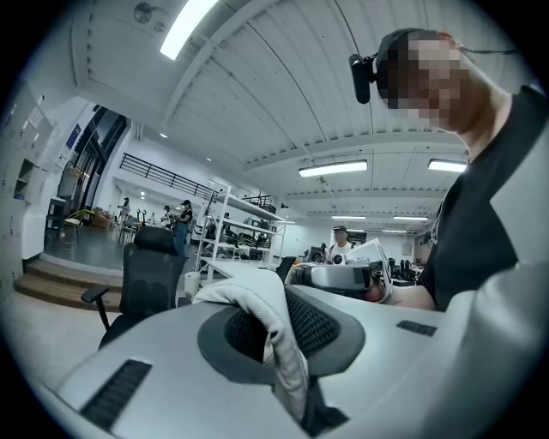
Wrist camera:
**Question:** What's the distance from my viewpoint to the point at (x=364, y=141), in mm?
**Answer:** roughly 1465mm

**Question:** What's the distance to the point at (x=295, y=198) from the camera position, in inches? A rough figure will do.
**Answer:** roughly 167in

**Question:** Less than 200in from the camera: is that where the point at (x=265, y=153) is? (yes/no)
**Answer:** yes

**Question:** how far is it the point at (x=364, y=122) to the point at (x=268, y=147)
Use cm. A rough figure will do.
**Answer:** roughly 167cm

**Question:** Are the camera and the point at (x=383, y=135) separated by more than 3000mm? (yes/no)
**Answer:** no

